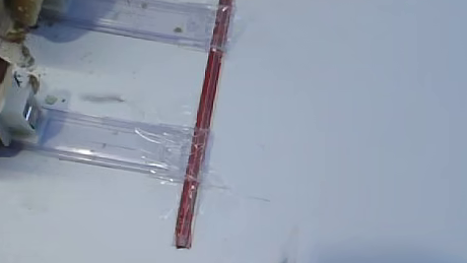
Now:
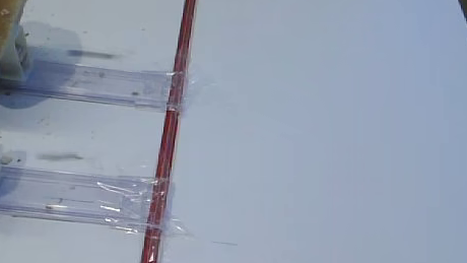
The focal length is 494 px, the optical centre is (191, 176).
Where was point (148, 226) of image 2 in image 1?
[186, 178]
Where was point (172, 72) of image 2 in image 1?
[217, 5]
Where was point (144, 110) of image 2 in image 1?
[187, 48]
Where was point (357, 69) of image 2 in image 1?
[419, 7]
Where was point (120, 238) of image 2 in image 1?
[159, 187]
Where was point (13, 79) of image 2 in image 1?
[55, 9]
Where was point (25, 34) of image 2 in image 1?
out of view
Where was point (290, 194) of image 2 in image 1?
[328, 151]
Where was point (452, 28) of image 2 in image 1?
out of view
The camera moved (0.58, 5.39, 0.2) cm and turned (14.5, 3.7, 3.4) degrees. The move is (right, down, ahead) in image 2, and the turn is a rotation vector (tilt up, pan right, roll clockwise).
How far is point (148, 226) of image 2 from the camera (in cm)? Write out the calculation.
Match in image 1: (186, 178)
Lens distortion: small
With the camera's turn undone = (186, 178) rotated by (-14.5, -3.7, -3.4) degrees = (157, 307)
Parallax in y = 307 - 226 = 81 px
Pixels from centre = 307 - 176 = 131 px
Depth = (focal length · move down - pixels from centre · move ahead) / parallax = (494 · 5.39 - 131 · 0.2) / 81 = (2662.66 - 26.2) / 81 = 2636.46 / 81 = 32.5 cm
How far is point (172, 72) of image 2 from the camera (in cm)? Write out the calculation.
Match in image 1: (217, 5)
Lens distortion: small
With the camera's turn undone = (217, 5) rotated by (-14.5, -3.7, -3.4) degrees = (178, 136)
Parallax in y = 136 - 72 = 64 px
Pixels from centre = 136 - 176 = -40 px
Depth = (focal length · move down - pixels from centre · move ahead) / parallax = (494 · 5.39 - (-40) · 0.2) / 64 = (2662.66 - (-8)) / 64 = 2670.66 / 64 = 41.7 cm
